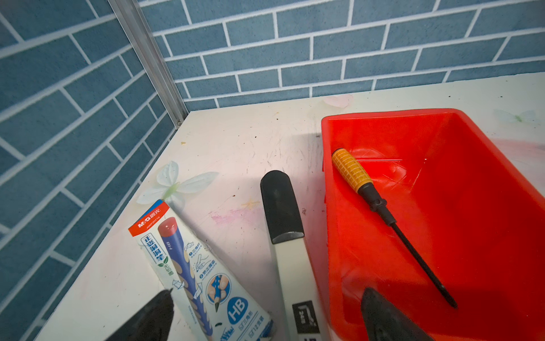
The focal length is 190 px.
(1) Before grasping the pencil box at x=189, y=259, should you move the gripper right?
a: No
b: Yes
Solution: a: No
(2) Out of the red bin at x=472, y=207 and the black-capped marker pen at x=282, y=203, which is closer to the end effector?
a: the red bin
b: the black-capped marker pen
Solution: b: the black-capped marker pen
(3) would 10 centimeters of forward travel leave the gripper short of the pencil box at x=189, y=259
a: No
b: Yes
Solution: a: No
(4) Camera-to-screwdriver at x=380, y=207 range?
a: 39.9 centimeters
b: 18.4 centimeters
c: 86.9 centimeters
d: 8.4 centimeters
Solution: b: 18.4 centimeters
(5) For alignment with the screwdriver at x=380, y=207, is a rightward move of the end effector required?
a: No
b: Yes
Solution: b: Yes
